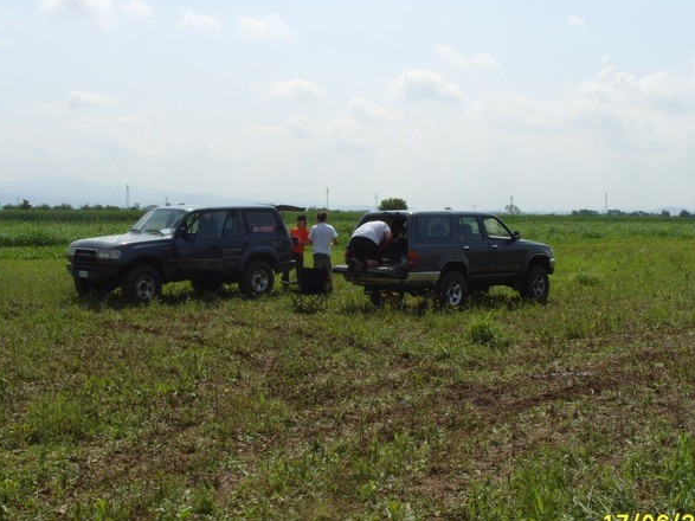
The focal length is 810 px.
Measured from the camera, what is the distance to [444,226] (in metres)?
15.1

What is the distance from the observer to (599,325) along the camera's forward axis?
1262cm

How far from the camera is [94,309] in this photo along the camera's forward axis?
1431cm

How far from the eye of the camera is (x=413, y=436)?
6889mm

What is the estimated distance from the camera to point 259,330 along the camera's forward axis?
1224cm

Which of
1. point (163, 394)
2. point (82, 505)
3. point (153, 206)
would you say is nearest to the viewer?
point (82, 505)

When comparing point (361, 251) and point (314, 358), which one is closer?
point (314, 358)

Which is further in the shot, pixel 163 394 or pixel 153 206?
pixel 153 206

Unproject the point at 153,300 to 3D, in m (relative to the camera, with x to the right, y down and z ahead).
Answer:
(-3.69, 0.76, 15.35)

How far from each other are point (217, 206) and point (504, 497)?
39.7 ft

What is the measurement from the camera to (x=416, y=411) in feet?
25.2

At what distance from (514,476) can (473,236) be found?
397 inches

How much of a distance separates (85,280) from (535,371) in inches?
364

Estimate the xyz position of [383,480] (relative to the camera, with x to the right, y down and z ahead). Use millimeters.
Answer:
(249, 1552, 5805)

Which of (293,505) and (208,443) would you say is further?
(208,443)

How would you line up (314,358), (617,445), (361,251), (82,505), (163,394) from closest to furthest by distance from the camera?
(82,505) < (617,445) < (163,394) < (314,358) < (361,251)

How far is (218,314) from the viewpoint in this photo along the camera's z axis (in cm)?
1411

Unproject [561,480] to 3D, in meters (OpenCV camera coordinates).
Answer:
(1.42, 1.45, 5.48)

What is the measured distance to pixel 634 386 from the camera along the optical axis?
333 inches

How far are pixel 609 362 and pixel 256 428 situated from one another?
480 centimetres

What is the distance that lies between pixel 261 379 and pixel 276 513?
3923 millimetres

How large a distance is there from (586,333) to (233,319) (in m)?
5.59

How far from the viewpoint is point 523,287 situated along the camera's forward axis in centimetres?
1640
